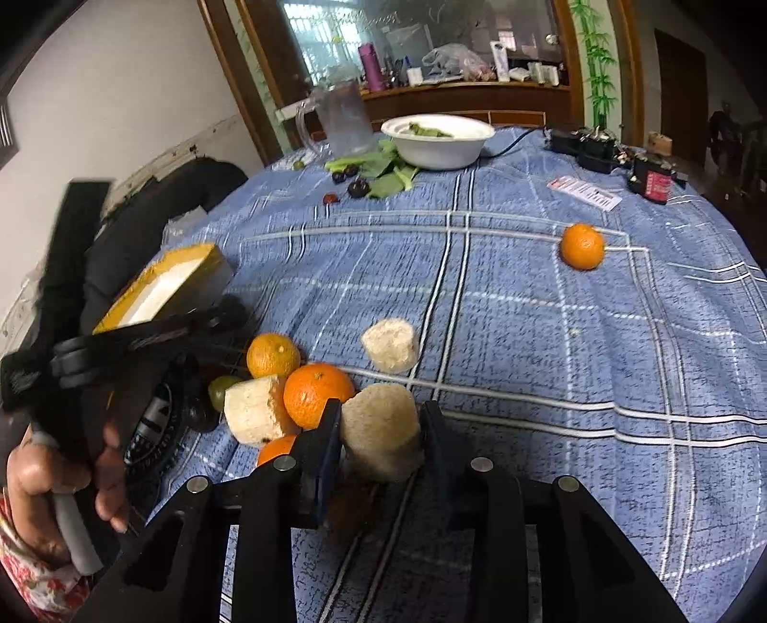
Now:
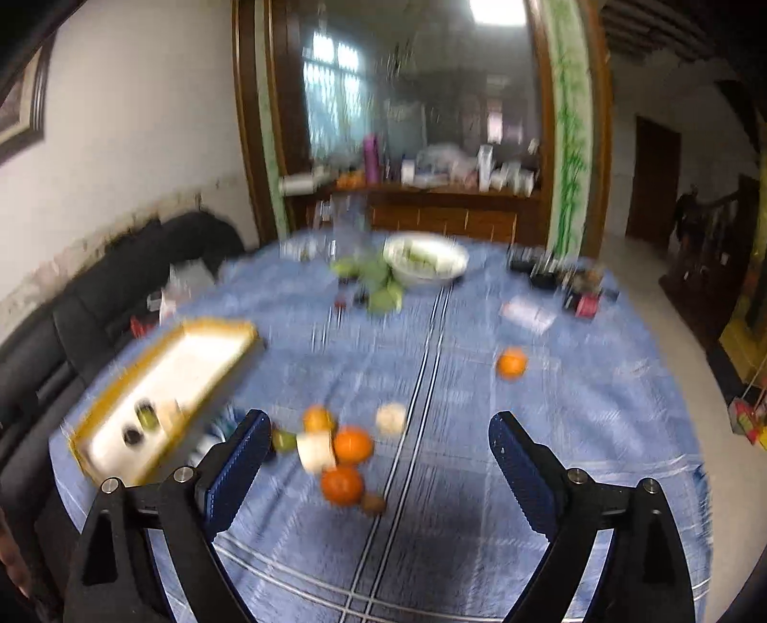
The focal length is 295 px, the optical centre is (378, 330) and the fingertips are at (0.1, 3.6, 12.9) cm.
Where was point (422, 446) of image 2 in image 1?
[447, 382]
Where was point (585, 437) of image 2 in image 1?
[703, 369]
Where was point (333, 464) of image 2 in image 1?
[279, 430]
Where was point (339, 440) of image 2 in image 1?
[292, 389]
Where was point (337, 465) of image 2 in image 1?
[284, 432]
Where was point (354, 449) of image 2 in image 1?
[312, 405]
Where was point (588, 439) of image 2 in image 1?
[708, 372]
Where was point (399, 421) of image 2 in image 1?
[405, 344]
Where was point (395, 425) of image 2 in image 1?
[398, 351]
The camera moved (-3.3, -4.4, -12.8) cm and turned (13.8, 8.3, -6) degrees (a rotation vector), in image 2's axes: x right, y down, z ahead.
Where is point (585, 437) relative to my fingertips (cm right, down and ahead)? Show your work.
Same point in image 1: (703, 369)
Lens distortion: too large to triangulate
Estimated depth ≈ 24.1 cm
Right of the camera ≈ 21.9 cm
Down from the camera ≈ 11.4 cm
Offset = (right, down, depth) − fingertips = (21.9, 11.4, 24.1) − (0.1, 3.6, 12.9) = (21.8, 7.8, 11.2) cm
Between the fingers? no
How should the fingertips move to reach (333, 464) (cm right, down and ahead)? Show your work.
Same point in image 1: (279, 430)
Lens distortion: small
Corrected for the turn = (279, 430) rotated by (-13.8, -8.3, 6) degrees = (196, 513)
Shift in x = 196 − 333 = -137 px
Pixels from centre = 196 − 378 = -182 px
Depth = (focal length × move right − pixels from centre × move ahead) / shift = (295 × (-3.3) − (-182) × (-12.8)) / (-137) = (-973.5 − 2329.6) / (-137) = -3303.1 / (-137) = 24.1 cm
Right of the camera ≈ -4.0 cm
Down from the camera ≈ 11.9 cm
Offset = (right, down, depth) − fingertips = (-4.0, 11.9, 24.1) − (0.1, 3.6, 12.9) = (-4.1, 8.3, 11.2) cm
Between the fingers? no
